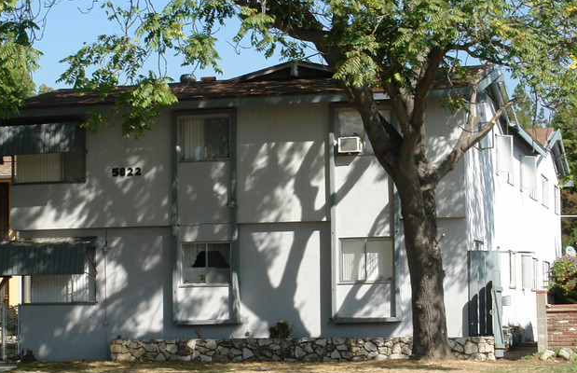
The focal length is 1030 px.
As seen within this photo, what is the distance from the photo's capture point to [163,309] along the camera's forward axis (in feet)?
79.4

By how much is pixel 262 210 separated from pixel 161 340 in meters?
3.87

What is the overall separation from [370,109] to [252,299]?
5849 millimetres

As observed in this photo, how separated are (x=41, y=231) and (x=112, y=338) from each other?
3159 mm

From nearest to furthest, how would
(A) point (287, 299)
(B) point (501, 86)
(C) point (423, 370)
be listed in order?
(C) point (423, 370), (A) point (287, 299), (B) point (501, 86)

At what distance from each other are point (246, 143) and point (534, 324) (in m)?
12.4

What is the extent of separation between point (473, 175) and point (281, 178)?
4646mm

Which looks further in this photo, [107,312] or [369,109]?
[107,312]

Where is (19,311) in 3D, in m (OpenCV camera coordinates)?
(-6.52, 3.04, 24.71)

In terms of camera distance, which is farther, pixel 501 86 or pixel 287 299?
pixel 501 86

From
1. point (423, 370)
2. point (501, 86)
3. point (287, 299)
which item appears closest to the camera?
point (423, 370)

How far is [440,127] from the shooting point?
23.4 m

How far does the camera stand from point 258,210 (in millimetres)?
23824

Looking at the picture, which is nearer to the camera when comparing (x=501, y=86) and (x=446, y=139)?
(x=446, y=139)

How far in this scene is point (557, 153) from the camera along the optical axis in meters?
39.9

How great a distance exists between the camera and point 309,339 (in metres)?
23.4

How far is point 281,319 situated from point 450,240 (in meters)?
4.24

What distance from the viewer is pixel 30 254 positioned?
78.8ft

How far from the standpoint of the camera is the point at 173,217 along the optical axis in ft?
79.2

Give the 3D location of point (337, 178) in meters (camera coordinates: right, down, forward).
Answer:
(1.12, -0.18, 23.64)

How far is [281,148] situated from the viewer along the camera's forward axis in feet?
78.5

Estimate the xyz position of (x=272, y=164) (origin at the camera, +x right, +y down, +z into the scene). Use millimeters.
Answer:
(-371, -509, 23962)

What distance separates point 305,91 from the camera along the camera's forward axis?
2335cm
